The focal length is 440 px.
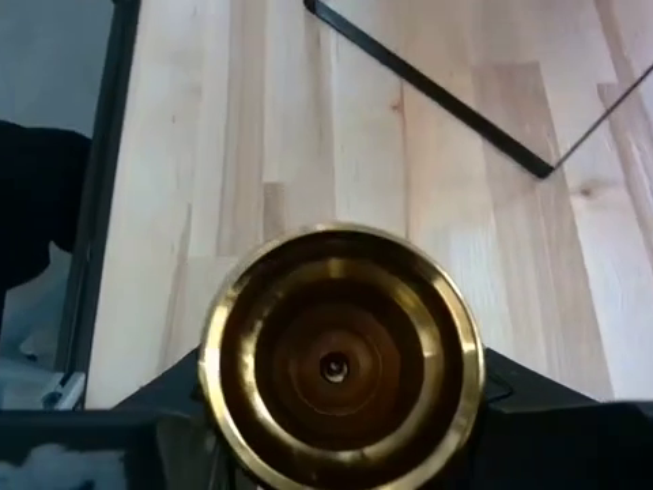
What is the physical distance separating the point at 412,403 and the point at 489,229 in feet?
0.679

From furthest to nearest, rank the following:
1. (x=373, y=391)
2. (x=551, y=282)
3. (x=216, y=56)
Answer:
1. (x=216, y=56)
2. (x=551, y=282)
3. (x=373, y=391)

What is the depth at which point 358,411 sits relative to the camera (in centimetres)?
7.4

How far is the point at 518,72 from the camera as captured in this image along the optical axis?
0.966 ft

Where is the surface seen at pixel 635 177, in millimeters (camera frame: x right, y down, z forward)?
(176, -39, 267)

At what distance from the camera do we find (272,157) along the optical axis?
0.921 ft

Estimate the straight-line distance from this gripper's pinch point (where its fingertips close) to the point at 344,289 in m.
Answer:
0.035

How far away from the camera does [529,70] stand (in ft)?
0.968

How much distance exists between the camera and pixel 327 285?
76mm

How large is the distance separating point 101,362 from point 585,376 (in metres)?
0.259

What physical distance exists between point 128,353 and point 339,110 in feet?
0.645

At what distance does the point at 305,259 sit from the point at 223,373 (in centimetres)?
2.2

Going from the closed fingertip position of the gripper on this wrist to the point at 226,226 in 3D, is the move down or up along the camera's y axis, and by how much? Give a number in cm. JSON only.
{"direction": "up", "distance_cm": 2.9}

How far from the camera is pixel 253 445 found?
63 millimetres

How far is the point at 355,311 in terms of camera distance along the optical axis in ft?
0.258

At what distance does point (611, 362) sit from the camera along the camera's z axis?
23.5 cm

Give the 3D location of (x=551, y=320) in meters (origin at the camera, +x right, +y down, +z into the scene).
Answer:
(0.117, 0.040, 0.242)

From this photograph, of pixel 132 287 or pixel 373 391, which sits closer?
pixel 373 391

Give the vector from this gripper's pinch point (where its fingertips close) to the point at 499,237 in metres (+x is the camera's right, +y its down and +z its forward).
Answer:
(0.095, -0.022, 0.148)

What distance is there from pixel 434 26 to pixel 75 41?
4.876ft

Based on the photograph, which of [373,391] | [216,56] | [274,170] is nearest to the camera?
[373,391]

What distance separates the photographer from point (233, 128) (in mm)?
289

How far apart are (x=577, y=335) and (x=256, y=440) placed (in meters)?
0.225

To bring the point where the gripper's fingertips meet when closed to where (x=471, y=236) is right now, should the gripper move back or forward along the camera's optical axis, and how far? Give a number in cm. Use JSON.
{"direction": "forward", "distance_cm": 14.9}

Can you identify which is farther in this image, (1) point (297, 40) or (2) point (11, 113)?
(2) point (11, 113)

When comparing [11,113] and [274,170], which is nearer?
[274,170]

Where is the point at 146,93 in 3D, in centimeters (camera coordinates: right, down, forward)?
(-12.6, -10.6, 30.0)
